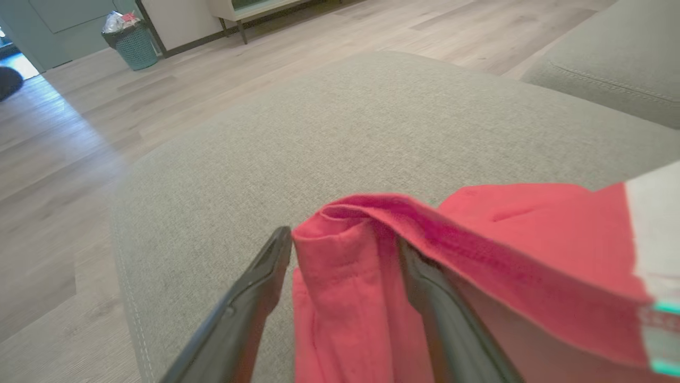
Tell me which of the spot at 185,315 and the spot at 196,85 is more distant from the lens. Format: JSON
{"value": "spot at 196,85"}

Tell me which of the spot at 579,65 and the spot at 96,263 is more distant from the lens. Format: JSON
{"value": "spot at 96,263"}

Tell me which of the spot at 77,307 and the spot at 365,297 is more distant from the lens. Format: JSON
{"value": "spot at 77,307"}

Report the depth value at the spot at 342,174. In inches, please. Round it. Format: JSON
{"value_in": 9}

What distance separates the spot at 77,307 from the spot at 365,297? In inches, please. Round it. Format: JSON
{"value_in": 33}

